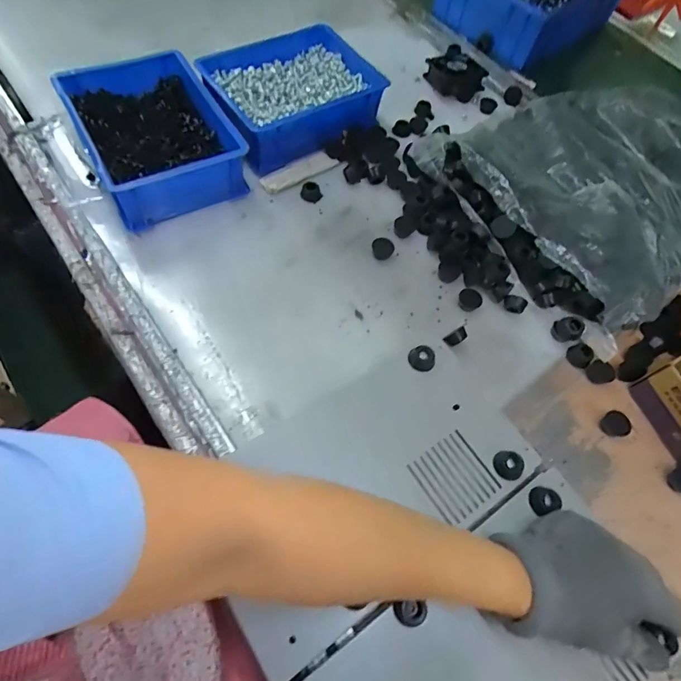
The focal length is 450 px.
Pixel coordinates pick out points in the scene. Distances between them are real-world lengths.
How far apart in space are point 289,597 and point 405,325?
27.9 centimetres

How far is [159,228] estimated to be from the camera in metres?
0.49

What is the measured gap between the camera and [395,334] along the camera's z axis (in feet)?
1.48

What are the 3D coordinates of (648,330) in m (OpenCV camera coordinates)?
(0.323, -0.011, 0.469)

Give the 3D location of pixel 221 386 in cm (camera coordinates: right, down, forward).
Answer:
(-10.9, 4.2, 40.8)

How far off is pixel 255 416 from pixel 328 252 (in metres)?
0.20

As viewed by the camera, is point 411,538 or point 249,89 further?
point 249,89

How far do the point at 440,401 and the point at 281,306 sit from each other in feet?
0.60

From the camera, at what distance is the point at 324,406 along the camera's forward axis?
1.319 feet

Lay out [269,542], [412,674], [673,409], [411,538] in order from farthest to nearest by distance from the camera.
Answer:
[673,409], [412,674], [411,538], [269,542]

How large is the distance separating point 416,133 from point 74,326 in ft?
4.09

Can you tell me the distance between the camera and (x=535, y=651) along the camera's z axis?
0.35 metres

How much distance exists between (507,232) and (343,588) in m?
0.39

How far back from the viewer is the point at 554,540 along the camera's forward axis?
12.75 inches

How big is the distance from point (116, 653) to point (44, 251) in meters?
1.16

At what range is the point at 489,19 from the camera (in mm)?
691

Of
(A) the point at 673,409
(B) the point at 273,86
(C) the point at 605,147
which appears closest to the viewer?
(A) the point at 673,409

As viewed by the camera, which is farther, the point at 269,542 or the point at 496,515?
the point at 496,515

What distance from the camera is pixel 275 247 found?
0.49 m

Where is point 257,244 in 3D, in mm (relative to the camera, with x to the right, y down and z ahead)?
(-92, -106, 493)

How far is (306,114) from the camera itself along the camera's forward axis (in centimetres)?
51.5

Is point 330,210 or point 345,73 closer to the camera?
point 330,210

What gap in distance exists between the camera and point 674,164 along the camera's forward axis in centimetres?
50.8
